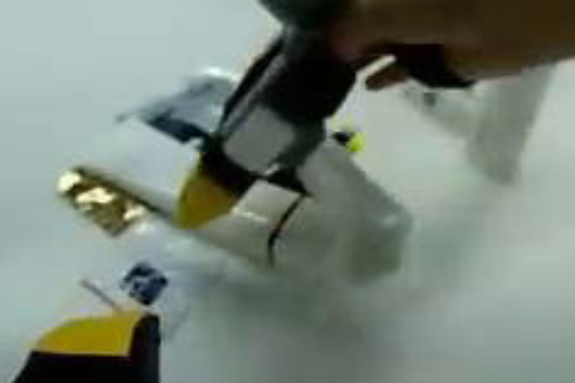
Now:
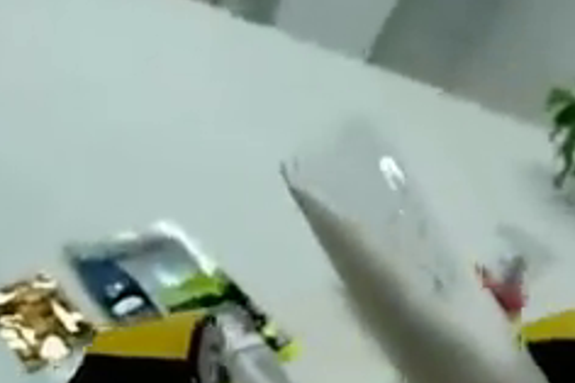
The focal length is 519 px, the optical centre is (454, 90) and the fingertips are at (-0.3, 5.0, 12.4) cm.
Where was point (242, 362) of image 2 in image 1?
[311, 162]
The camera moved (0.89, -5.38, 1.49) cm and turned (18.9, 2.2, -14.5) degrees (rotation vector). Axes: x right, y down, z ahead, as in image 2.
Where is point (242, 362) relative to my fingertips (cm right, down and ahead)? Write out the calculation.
Match in image 1: (311, 162)
Lens distortion: too large to triangulate
Depth by eye ≈ 27.2 cm
Right of the camera ≈ -13.2 cm
Down from the camera ≈ 16.9 cm
From the fingertips = (right, down, depth) - fingertips = (-13.2, 16.9, 27.2) - (-0.3, 5.0, 12.4) = (-12.9, 11.9, 14.8) cm
If I closed now, would that point be between the fingertips? no
